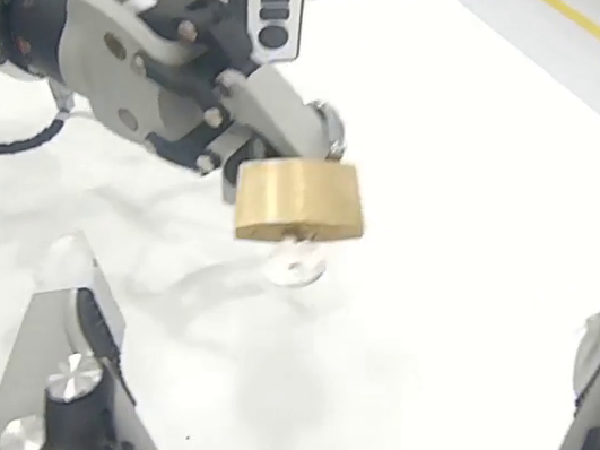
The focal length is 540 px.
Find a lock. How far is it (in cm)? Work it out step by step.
Position in the image: (295, 200)
Edge pixels: (235, 198), (361, 201)
Apparent size = √((361 - 235)² + (201 - 198)²) = 126 px
Physical size ≈ 4.8 cm
Depth = focal length × physical size / apparent size = 540 × 4.8 / 126 = 20.6 cm
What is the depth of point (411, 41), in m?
0.559
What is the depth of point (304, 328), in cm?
31.3
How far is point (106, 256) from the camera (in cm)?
34.1
